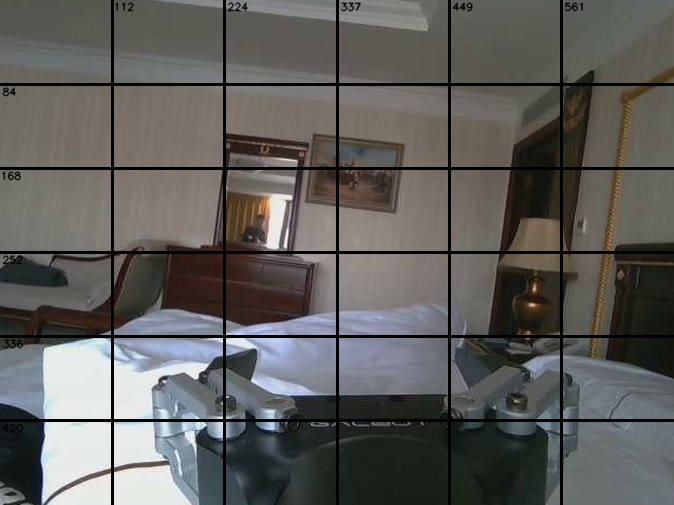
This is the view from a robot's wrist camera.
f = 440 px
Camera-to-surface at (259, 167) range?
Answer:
3.66 m
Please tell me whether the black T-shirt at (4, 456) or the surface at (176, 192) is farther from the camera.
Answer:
the surface at (176, 192)
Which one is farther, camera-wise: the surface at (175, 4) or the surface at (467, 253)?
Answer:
the surface at (467, 253)
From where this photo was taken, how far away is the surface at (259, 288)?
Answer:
3.25 m
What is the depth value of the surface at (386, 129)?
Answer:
3.69 m
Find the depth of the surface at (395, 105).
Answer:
3.69 m
